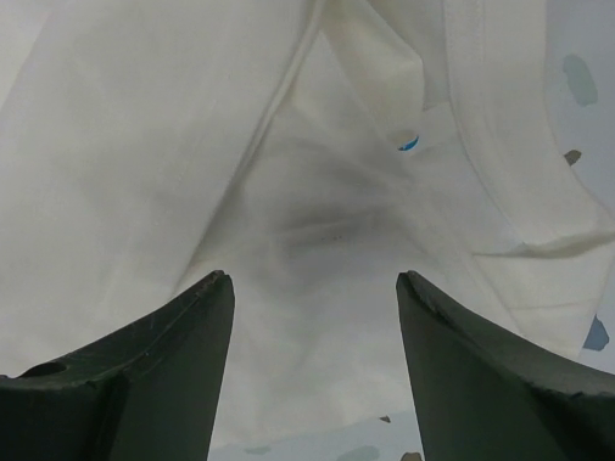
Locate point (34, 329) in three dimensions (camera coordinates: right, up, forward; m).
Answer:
(-0.109, -0.040, 0.193)

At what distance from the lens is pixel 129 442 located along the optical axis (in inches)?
2.75

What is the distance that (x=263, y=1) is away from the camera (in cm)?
14.9

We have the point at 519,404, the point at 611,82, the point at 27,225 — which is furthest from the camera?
the point at 27,225

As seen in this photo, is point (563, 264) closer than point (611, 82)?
No

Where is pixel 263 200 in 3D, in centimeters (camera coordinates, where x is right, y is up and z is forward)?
(-1.6, 1.1, 17.5)

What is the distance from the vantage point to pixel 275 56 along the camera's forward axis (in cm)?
15.6

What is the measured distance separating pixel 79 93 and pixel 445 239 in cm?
13.9

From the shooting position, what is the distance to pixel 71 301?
190 mm

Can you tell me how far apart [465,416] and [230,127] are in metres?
0.120

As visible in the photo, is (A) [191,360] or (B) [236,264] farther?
(B) [236,264]

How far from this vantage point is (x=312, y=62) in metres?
0.156

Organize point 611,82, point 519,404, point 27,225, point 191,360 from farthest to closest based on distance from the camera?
point 27,225 → point 611,82 → point 191,360 → point 519,404

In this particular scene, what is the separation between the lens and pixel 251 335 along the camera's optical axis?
0.644 ft

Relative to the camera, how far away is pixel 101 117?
0.537 ft

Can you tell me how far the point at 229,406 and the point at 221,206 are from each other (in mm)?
93

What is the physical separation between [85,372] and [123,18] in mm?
122

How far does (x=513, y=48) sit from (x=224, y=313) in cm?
12.4

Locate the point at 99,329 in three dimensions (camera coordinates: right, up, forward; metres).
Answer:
(-0.083, -0.040, 0.194)

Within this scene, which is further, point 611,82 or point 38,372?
point 611,82

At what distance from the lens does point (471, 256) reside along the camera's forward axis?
18.3cm

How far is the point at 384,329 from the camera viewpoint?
19.6 centimetres
